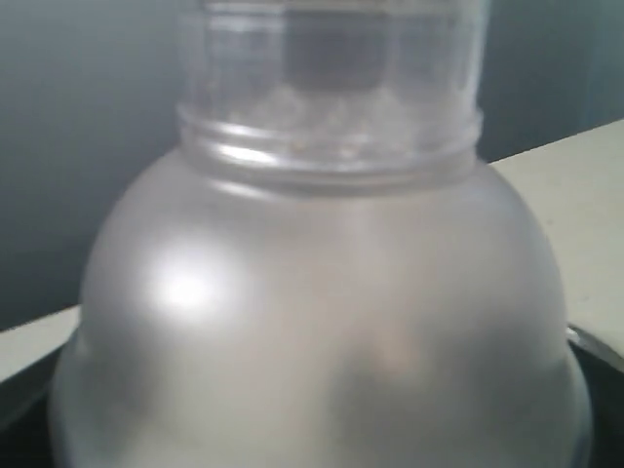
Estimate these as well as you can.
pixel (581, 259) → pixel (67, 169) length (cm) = 77.0
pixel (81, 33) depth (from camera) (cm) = 74.3
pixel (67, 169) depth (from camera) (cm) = 81.2
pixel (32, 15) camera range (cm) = 71.8
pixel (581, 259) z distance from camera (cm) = 54.2
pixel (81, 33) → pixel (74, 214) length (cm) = 30.0
